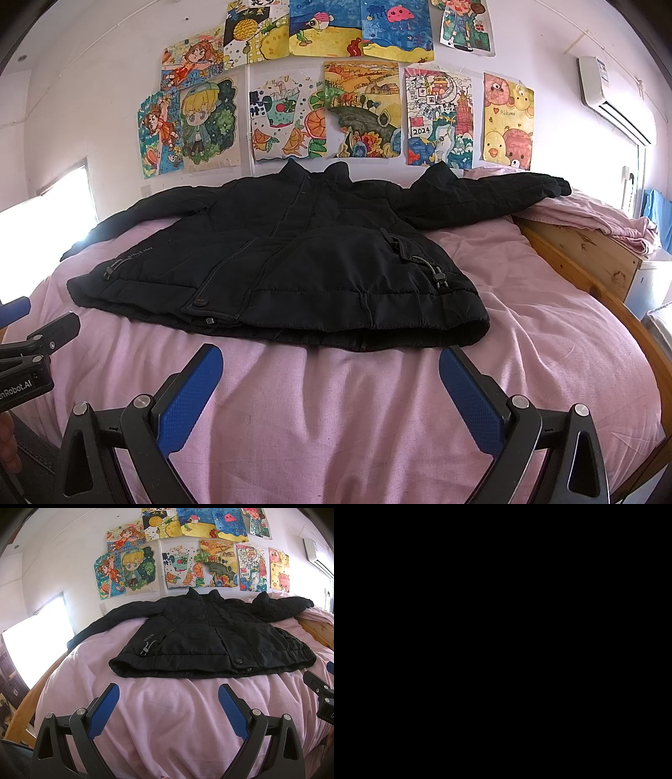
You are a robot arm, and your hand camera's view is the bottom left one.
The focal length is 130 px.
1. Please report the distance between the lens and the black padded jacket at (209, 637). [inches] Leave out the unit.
11.1
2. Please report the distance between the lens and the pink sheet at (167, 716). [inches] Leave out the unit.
6.2
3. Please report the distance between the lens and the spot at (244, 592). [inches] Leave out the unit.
30.8
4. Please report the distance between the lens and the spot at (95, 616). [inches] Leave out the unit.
40.9
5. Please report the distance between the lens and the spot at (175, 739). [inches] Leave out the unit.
5.2
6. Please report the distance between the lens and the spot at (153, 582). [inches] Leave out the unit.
33.4
